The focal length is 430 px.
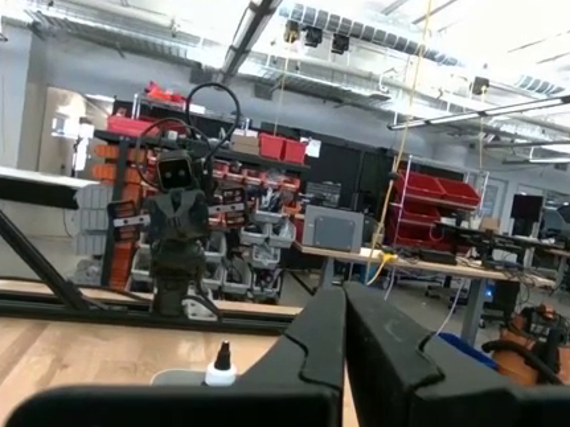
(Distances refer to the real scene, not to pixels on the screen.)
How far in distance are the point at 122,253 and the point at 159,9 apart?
9.609 feet

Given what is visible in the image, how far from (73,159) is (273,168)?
336.0cm

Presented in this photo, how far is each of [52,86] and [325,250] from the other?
3.927m

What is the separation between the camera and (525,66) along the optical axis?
462.9cm

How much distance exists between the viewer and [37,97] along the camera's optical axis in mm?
4659

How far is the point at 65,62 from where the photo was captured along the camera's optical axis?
15.531 ft

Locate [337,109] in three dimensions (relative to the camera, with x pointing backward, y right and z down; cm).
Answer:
(-518.6, 64.4, -125.6)

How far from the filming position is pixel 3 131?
455.1 centimetres

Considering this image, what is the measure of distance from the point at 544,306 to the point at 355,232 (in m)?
1.322

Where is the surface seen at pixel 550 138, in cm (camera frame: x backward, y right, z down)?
(-518.7, 330.3, -93.4)

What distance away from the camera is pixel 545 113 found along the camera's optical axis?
16.719 ft

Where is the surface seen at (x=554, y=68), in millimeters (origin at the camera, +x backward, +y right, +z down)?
(-4585, 2956, -1591)

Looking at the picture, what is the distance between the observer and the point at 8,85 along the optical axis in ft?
14.966

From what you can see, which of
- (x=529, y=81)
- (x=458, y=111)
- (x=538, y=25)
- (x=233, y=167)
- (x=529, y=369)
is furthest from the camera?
(x=458, y=111)

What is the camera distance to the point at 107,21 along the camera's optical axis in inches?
177.74

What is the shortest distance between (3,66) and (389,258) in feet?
14.643

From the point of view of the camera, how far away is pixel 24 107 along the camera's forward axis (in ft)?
15.167

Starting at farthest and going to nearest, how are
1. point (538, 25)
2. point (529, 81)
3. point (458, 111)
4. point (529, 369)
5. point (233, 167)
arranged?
point (458, 111)
point (529, 81)
point (538, 25)
point (529, 369)
point (233, 167)

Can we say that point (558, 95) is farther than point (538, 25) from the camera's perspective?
Yes

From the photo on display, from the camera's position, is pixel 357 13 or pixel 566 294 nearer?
pixel 357 13

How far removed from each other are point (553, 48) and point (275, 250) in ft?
12.863

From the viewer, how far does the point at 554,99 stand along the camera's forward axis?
4745 millimetres

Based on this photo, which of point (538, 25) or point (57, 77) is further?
point (57, 77)
